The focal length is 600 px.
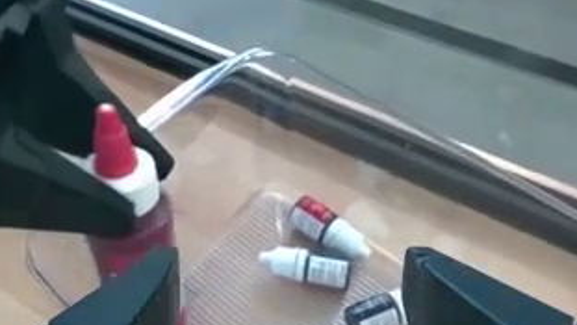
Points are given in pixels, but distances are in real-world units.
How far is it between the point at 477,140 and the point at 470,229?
1151mm

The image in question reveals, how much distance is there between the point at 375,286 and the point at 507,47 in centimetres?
148.4

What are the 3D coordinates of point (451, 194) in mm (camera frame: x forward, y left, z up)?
(364, -96, -19)

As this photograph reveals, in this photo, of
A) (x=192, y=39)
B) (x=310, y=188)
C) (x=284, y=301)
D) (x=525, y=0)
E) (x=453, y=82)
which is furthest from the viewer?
(x=525, y=0)

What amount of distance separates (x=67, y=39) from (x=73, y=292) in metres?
0.156

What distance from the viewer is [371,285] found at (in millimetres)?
329

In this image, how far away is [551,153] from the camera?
1.430 meters

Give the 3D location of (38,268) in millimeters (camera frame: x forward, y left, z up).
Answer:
(334, 143, -60)

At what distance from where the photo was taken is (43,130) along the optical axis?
0.236 metres

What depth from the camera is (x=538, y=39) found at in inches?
65.96

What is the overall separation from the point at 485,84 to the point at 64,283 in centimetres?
141.4

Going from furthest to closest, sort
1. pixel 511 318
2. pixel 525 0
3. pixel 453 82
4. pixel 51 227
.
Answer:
pixel 525 0
pixel 453 82
pixel 51 227
pixel 511 318

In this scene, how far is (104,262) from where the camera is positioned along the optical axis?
22.8 centimetres

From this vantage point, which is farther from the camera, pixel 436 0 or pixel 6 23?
pixel 436 0

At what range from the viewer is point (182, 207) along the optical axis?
36.0cm

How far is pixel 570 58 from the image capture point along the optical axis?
163.2cm

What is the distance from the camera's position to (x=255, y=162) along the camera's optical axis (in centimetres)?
38.1

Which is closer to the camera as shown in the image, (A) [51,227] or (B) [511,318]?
(B) [511,318]

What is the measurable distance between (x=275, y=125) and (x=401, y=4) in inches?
58.26

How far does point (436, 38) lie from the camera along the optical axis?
1687mm

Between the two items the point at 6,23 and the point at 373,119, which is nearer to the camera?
the point at 6,23

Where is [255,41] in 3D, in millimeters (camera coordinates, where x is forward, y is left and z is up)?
(1685, 95, 333)

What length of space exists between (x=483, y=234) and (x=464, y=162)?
0.044 meters
